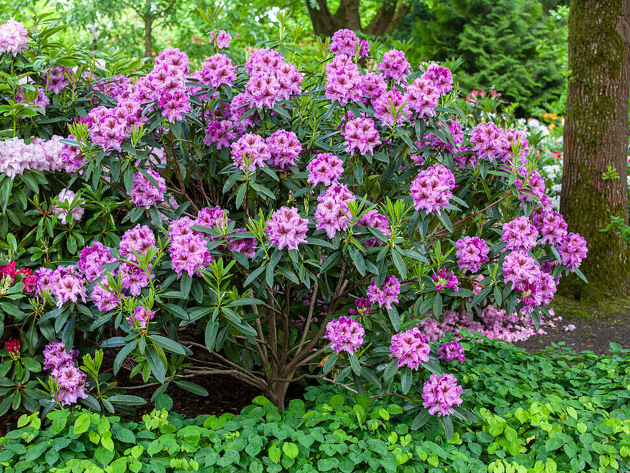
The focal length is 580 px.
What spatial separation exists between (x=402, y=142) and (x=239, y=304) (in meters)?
1.10

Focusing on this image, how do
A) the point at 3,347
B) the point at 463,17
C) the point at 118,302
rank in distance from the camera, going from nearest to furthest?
the point at 118,302
the point at 3,347
the point at 463,17

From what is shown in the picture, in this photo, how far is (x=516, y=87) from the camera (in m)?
12.3

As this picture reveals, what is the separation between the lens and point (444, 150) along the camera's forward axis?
278 cm

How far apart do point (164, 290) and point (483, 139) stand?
1.58 m

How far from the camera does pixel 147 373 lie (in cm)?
223

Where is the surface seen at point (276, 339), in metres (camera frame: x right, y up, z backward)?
(-0.19, -0.53, -2.98)

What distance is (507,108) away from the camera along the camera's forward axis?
5.48 m

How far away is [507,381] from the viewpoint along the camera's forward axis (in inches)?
122

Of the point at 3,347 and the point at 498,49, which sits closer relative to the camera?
the point at 3,347

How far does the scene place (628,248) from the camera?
467 cm

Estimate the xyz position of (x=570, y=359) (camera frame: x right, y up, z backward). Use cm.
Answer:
(157, -75, -361)

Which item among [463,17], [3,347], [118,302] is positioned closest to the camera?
[118,302]

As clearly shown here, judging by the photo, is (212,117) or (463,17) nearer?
(212,117)

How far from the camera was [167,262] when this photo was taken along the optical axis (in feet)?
7.62

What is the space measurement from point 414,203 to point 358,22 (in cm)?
941

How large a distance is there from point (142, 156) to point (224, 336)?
823 mm

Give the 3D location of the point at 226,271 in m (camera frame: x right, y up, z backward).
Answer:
(-0.34, -0.14, -2.23)

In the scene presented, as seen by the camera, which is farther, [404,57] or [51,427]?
[404,57]

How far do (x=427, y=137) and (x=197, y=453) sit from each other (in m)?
1.73

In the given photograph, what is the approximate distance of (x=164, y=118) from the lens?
248 cm

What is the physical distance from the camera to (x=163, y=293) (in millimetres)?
2221

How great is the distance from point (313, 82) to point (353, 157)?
670mm
